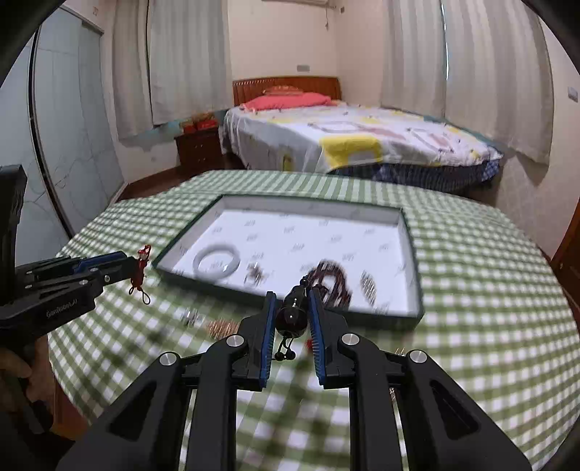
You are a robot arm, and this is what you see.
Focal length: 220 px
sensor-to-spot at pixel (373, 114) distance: 1.32 m
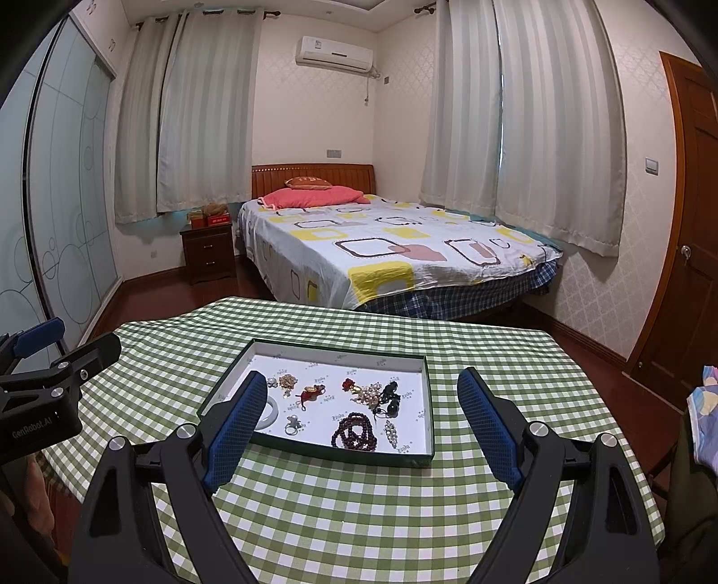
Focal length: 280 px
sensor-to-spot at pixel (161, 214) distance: 1.90 m
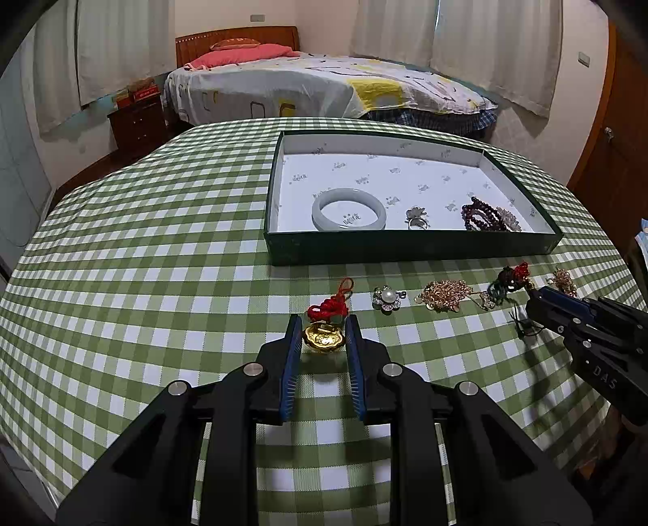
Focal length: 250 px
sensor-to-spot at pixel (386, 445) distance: 0.11 m
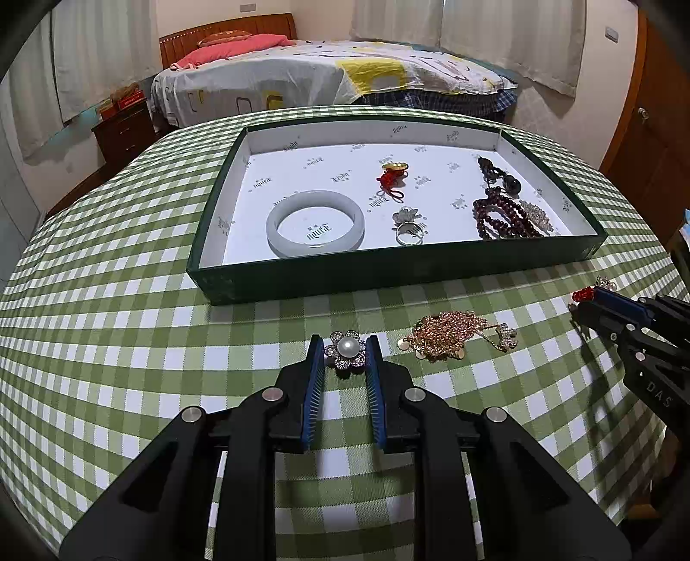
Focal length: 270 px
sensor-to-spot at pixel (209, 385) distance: 0.12 m
